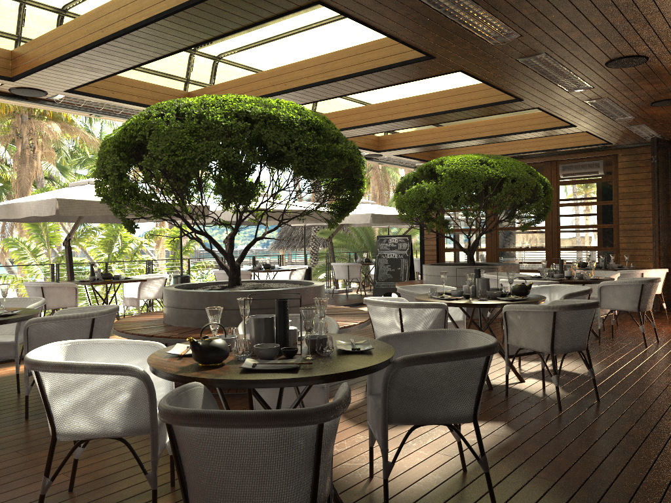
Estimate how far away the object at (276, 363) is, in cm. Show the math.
Edge pixels: (242, 364), (311, 364)
Physical size ≈ 28.8 cm
Apparent size = 311 - 242 = 69 px
Focal length ≈ 580 px
Depth = focal length · physical size / apparent size = 580 · 28.8 / 69 = 242.1 cm
